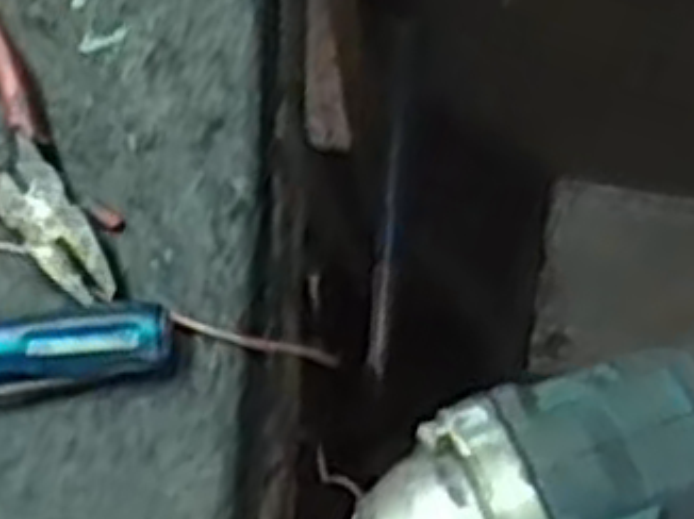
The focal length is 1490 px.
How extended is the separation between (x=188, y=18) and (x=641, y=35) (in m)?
1.14

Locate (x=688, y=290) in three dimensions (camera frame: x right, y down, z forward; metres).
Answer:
(0.224, 0.020, 0.981)

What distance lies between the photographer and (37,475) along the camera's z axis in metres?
0.61

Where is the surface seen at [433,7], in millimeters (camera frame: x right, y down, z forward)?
(99, -288, 1697)

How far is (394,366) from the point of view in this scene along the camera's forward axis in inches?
43.51

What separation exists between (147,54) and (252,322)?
0.434ft

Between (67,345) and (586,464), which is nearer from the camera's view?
(586,464)

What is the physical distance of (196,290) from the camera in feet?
2.06

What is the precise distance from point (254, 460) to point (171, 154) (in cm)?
13.7

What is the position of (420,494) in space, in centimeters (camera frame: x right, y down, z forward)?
(1.7, 5.4, 35.0)

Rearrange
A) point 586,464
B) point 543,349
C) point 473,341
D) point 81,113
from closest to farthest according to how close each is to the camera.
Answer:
point 586,464 → point 81,113 → point 543,349 → point 473,341

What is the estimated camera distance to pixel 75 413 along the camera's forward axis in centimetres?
61.4

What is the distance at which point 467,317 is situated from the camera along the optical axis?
3.621 ft

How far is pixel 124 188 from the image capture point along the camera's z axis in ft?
2.12

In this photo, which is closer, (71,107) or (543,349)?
(71,107)

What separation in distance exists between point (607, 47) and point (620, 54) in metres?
0.02

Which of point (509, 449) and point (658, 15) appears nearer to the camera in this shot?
point (509, 449)

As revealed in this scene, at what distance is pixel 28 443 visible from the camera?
24.20 inches

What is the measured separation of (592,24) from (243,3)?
43.07 inches

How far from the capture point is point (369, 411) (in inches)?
43.93

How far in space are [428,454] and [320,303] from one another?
743 millimetres

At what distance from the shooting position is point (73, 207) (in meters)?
0.63

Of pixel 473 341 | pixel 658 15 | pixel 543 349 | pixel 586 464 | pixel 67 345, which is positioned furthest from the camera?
pixel 658 15
